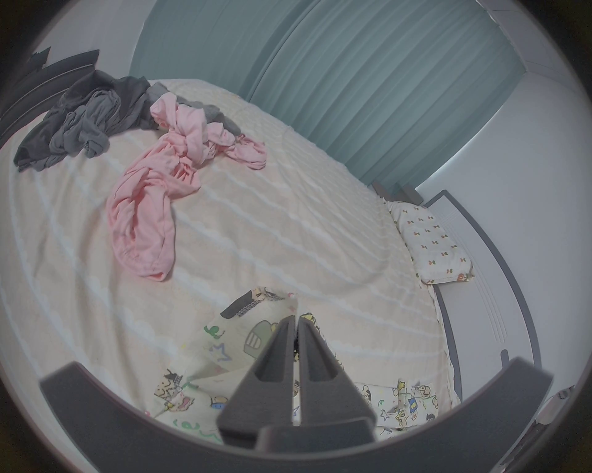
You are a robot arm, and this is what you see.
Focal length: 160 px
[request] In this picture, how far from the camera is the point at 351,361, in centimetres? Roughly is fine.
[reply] 22 centimetres.
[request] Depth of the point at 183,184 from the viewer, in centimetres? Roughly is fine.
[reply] 21 centimetres.
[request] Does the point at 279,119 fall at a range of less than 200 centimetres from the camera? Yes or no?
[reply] Yes.
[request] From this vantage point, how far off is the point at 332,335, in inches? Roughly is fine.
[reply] 9 inches.
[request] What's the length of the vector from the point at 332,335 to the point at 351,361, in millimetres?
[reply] 62 millimetres.
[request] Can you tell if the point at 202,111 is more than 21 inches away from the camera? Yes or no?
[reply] No.
